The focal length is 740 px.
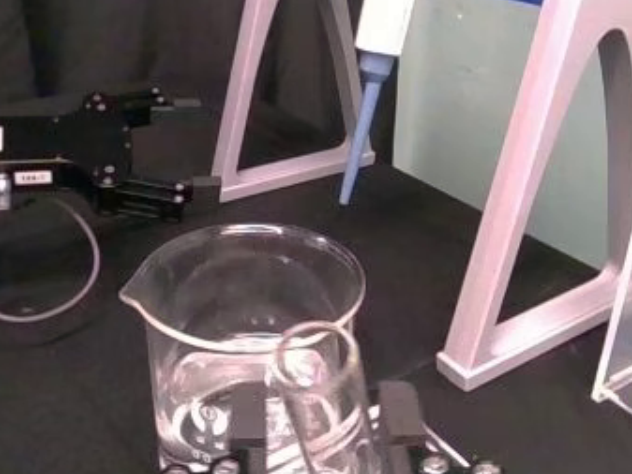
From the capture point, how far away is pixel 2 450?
0.38 metres

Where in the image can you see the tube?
(327, 452)

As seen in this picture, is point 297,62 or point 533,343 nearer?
point 533,343

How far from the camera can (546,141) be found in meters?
0.38

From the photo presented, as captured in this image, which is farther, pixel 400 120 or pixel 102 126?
pixel 400 120

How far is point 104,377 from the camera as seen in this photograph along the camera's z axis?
0.43 m

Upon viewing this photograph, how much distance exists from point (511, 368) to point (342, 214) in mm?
217

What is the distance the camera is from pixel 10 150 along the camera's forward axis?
420mm

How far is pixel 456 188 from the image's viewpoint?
1069 mm

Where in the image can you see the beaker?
[240, 349]

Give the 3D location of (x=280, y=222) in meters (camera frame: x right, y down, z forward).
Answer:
(-0.030, -0.013, 0.609)

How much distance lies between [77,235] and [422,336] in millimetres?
275

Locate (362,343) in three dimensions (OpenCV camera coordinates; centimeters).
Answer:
(2.9, 6.7, 48.0)

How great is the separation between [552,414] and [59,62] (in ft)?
2.29

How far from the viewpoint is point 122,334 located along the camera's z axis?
46.6cm

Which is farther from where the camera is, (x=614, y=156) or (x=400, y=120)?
(x=400, y=120)

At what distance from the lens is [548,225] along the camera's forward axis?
3.180 feet

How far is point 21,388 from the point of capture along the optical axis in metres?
0.42

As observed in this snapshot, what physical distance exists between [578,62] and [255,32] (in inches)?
11.37
